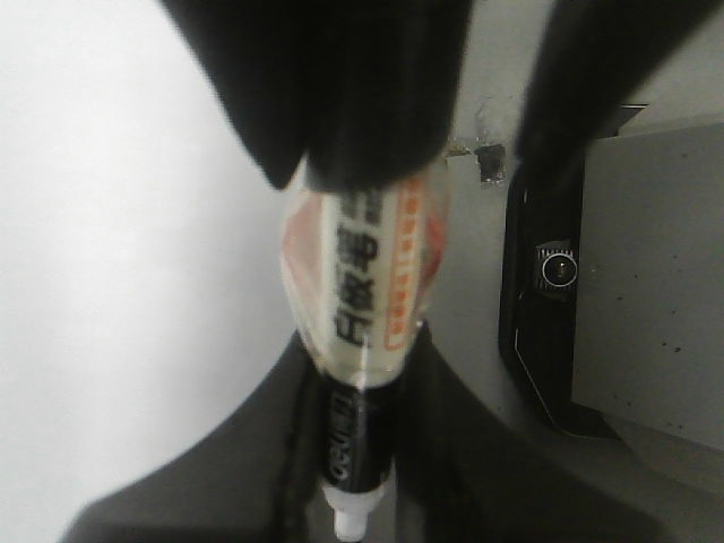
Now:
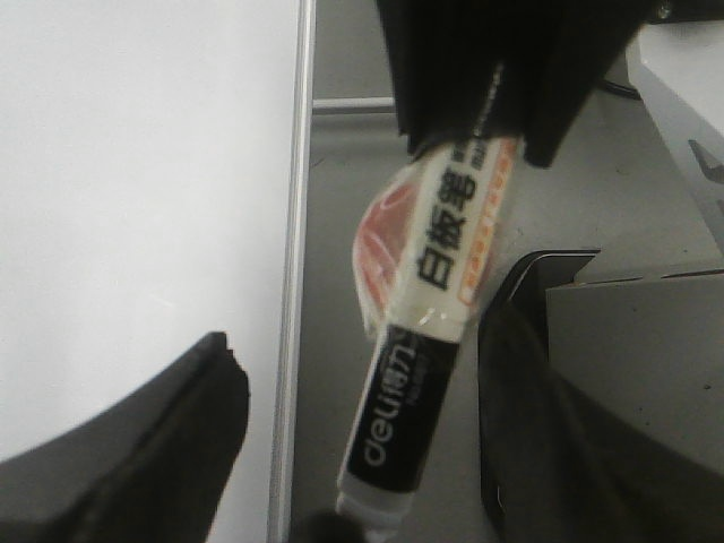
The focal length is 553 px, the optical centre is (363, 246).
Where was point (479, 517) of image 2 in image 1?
[493, 364]
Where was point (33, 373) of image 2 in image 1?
[45, 156]
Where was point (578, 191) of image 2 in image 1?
hidden
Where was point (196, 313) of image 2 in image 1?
[214, 118]
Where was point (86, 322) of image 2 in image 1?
[97, 110]
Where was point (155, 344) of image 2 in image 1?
[172, 144]
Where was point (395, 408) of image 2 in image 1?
moved
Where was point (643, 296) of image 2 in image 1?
[693, 143]
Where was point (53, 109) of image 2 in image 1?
out of view
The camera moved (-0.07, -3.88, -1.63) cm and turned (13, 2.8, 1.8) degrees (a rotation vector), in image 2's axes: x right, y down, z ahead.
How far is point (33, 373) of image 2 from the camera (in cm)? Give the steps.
In image 1: (45, 156)
Lens distortion: small
Corrected for the turn = (45, 156) rotated by (-13, -2.8, -1.8) degrees = (10, 292)
Disparity in y = 292 - 373 = -81 px
Pixels from centre = 292 - 246 = 46 px
Depth = (focal length · move down - pixels from centre · move ahead) / disparity = (553 · (-3.88) - 46 · (-1.63)) / (-81) = (-2145.64 - (-74.98)) / (-81) = -2070.66 / (-81) = 25.6 cm
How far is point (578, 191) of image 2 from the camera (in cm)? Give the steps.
In image 1: hidden, so can't triangulate
Estimated depth ≈ 112.2 cm
